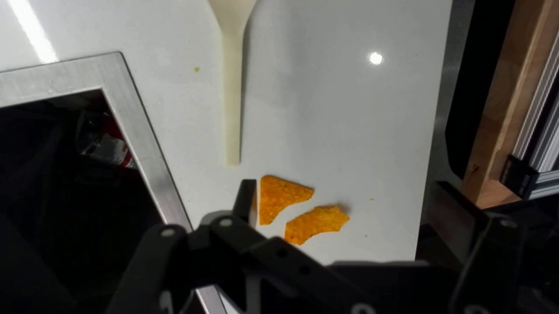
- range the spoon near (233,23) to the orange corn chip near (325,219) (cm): 17.1
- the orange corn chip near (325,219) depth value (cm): 27.2
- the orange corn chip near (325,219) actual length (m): 0.052
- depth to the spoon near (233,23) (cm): 17.5
